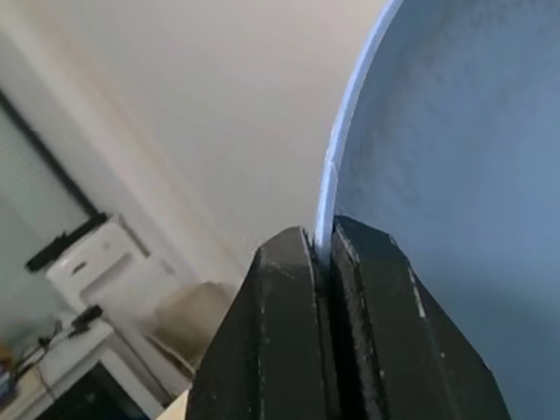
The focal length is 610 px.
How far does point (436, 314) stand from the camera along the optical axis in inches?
2.85

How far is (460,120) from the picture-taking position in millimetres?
127

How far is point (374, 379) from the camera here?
2.58 inches

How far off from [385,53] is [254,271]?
54mm

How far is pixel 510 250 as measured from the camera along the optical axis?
0.13 m

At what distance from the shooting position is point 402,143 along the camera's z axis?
0.12 metres

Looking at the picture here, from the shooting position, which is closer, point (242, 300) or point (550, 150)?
point (242, 300)

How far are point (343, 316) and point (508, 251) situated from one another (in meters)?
0.07

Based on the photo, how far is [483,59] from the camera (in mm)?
129

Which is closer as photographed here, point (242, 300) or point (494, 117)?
point (242, 300)

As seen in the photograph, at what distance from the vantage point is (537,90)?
135 mm

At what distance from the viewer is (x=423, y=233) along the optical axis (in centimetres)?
12.3

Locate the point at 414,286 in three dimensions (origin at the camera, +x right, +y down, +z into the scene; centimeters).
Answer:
(1.7, 1.0, 7.6)

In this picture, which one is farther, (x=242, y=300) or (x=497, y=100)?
(x=497, y=100)

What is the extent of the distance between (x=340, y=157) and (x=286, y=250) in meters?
0.02

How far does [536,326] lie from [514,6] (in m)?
0.07

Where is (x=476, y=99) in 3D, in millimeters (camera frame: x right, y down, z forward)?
(41, -23, 128)

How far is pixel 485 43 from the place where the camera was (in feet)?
0.42

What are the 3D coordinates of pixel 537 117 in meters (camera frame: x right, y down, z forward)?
(0.057, -0.020, 0.135)
